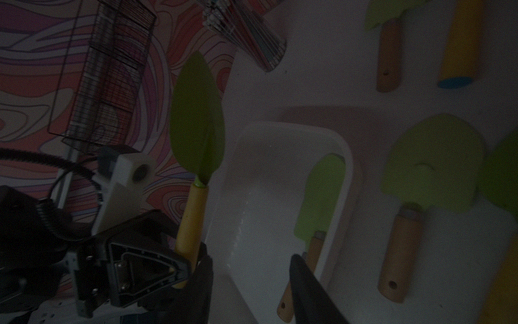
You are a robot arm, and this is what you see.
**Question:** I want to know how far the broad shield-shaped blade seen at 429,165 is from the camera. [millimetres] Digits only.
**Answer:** 187

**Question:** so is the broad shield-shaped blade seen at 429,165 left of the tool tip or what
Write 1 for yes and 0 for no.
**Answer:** 0

